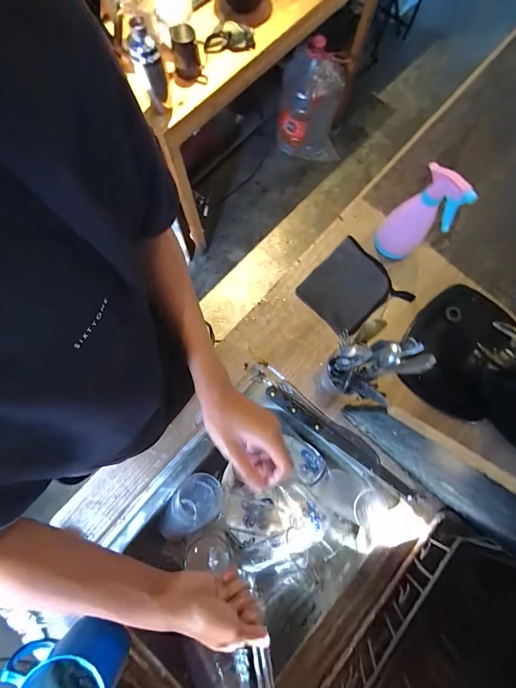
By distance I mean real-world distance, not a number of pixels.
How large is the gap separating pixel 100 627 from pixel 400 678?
0.465 m

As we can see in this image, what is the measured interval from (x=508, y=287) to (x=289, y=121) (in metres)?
1.444

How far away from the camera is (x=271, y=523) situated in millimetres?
618

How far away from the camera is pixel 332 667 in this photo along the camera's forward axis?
18.27 inches

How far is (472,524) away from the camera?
1.632 feet

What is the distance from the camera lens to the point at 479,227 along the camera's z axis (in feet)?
2.073

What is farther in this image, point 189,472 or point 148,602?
point 189,472

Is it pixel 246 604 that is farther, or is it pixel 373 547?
pixel 373 547

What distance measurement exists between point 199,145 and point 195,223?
0.646 metres

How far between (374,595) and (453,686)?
0.139 metres

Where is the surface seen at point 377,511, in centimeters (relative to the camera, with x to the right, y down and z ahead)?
(20.6, 28.8, 52.8)

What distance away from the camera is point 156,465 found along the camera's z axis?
53.8cm

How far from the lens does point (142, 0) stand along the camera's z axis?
852mm

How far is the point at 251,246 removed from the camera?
5.637ft

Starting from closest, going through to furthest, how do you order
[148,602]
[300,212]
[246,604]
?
[148,602], [246,604], [300,212]

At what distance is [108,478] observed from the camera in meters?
0.527

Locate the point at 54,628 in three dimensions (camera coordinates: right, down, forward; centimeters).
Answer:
(-31.1, 43.5, 47.0)

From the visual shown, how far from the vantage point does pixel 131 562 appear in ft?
1.274

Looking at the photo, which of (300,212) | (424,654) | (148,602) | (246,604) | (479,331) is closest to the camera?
(148,602)

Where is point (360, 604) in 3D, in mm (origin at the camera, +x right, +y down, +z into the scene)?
(163, 416, 490)

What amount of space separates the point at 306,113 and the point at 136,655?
1.945 metres

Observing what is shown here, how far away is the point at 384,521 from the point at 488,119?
88.7 centimetres

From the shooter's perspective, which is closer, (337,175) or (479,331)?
(479,331)
